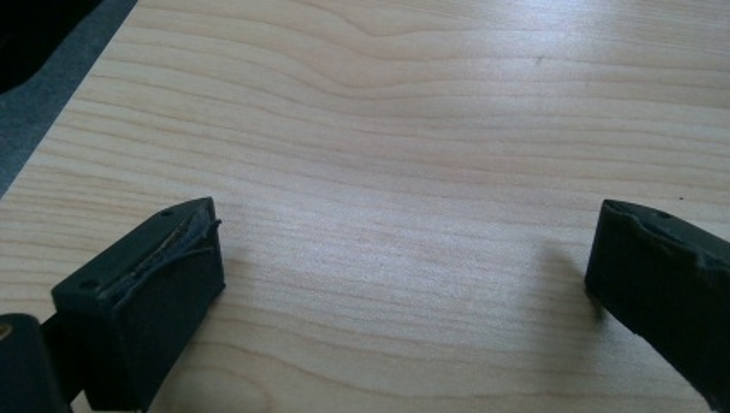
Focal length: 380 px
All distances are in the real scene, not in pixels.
The vector from pixel x=620, y=396 to pixel x=661, y=181 has a length of 61 millimetres.
The Euclidean distance from pixel x=496, y=363 to pixel x=689, y=388 measures 43 millimetres.
The distance between the camera and pixel x=586, y=319 comes out to 91 millimetres.
Pixel x=661, y=181 and pixel x=620, y=396 differ in depth, and the closer of them is pixel x=620, y=396.
The range from the camera to pixel x=21, y=252 is 99 millimetres.
The camera sees pixel x=496, y=363 at a depth of 87 millimetres.
